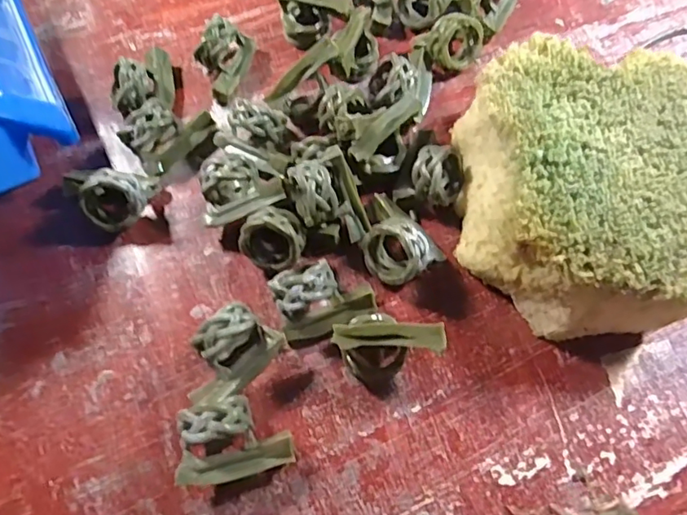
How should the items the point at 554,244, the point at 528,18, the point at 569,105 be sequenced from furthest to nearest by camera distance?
the point at 528,18, the point at 569,105, the point at 554,244

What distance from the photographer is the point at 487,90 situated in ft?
0.68

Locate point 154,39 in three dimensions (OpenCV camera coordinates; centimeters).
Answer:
(-9.7, -11.2, 27.6)

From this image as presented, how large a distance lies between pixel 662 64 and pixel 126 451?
0.25 m

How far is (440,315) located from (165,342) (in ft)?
0.36

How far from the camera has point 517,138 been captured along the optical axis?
199 millimetres

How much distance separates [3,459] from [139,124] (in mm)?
136

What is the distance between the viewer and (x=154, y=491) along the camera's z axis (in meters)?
0.19

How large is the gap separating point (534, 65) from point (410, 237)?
3.37 inches

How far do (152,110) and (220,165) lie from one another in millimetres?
43

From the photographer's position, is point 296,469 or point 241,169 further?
point 241,169

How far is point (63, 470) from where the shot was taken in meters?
0.19

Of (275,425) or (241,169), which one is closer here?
(275,425)

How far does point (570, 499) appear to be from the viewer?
0.18 m

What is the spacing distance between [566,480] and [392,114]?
0.15 metres

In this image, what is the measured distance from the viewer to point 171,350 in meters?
0.21

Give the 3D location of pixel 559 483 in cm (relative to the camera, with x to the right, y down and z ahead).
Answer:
(7.5, 7.9, 18.7)

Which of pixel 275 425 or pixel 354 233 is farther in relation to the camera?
pixel 354 233

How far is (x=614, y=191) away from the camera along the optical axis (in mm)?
187

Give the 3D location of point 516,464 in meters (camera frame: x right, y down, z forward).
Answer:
(0.061, 0.074, 0.190)

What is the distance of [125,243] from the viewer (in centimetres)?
22.8

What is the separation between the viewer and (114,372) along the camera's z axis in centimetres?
20.5

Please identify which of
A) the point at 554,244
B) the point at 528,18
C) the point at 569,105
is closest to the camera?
the point at 554,244
